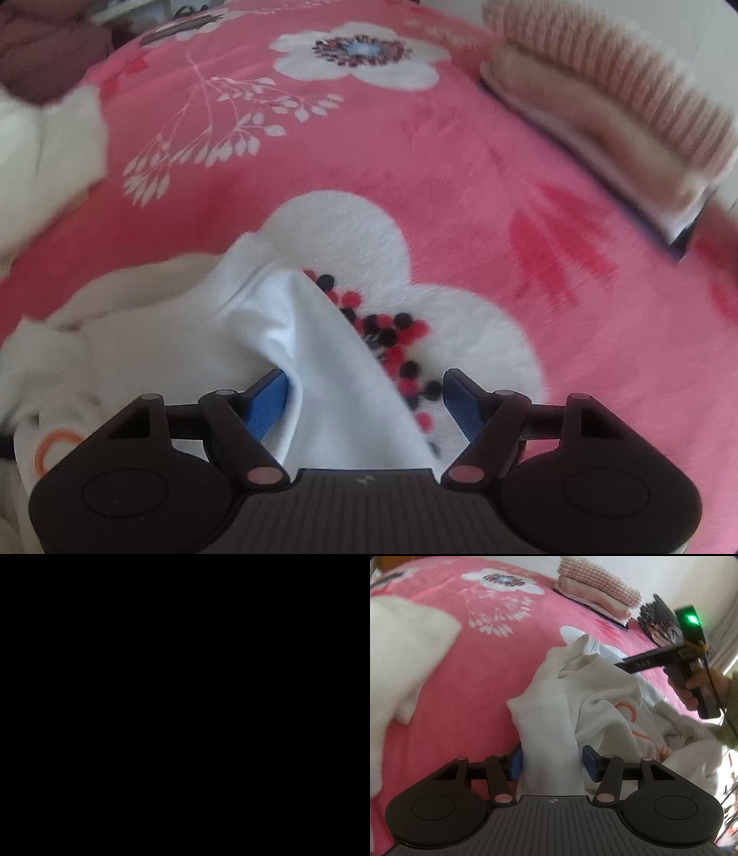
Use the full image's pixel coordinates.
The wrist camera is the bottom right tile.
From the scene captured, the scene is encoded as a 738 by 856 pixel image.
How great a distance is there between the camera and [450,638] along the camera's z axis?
0.16m

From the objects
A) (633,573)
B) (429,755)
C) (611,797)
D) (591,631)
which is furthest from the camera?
(633,573)

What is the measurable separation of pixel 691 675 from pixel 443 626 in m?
0.32

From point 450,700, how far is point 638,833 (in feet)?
0.56

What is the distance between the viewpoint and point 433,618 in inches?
5.92

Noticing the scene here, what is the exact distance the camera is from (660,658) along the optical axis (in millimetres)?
189

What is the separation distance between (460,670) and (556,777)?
14.6cm

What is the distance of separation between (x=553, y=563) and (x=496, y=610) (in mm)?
1230

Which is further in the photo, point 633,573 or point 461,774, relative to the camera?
point 633,573

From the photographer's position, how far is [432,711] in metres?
0.13

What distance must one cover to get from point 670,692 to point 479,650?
0.41 meters

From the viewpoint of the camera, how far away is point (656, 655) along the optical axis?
0.627 ft

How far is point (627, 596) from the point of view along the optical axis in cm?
40.4

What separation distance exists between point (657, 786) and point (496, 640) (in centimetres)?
23.5

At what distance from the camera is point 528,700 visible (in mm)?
140

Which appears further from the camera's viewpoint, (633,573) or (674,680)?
(633,573)

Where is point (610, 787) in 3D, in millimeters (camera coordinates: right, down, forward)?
(24, 35, 67)

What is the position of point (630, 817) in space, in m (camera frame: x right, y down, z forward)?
(0.027, 0.039, 0.048)

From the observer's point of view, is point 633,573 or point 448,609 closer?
point 448,609

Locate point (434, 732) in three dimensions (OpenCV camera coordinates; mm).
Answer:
(-104, 21, 122)

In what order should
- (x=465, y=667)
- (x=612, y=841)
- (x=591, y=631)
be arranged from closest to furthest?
(x=612, y=841) → (x=465, y=667) → (x=591, y=631)

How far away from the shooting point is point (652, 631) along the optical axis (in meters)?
0.53

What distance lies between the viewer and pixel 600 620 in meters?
0.44
